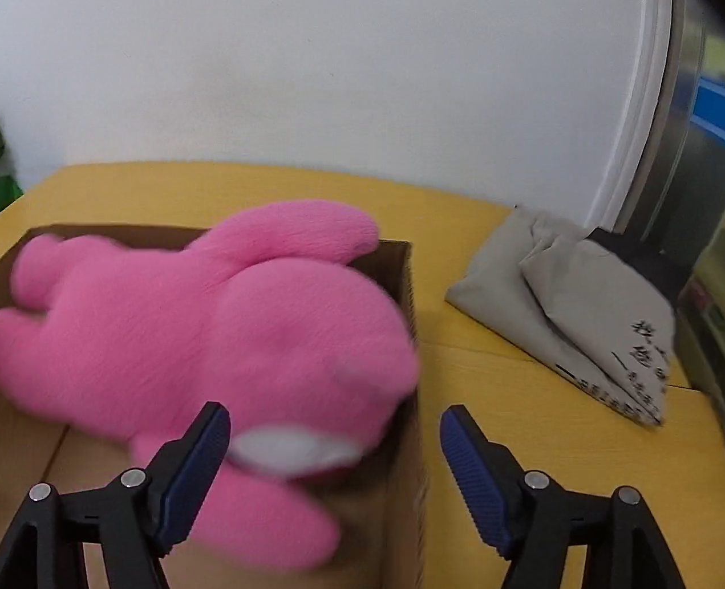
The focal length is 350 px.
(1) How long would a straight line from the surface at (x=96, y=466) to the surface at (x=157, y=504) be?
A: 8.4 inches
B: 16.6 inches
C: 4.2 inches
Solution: A
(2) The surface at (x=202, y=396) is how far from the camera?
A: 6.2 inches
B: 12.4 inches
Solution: A
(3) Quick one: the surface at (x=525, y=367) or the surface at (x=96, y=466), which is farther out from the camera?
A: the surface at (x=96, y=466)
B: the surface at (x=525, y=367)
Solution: B
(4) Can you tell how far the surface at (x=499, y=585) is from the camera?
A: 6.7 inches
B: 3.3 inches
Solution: A
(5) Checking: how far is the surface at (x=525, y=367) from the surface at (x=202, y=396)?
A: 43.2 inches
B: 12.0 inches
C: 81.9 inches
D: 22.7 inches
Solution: B
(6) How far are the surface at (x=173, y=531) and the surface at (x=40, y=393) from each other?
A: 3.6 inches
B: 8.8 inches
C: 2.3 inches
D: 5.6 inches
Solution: B
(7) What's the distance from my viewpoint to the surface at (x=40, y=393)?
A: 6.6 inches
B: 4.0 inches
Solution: A
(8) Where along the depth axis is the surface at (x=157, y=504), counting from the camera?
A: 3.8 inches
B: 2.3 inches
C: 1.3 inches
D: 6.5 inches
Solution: B
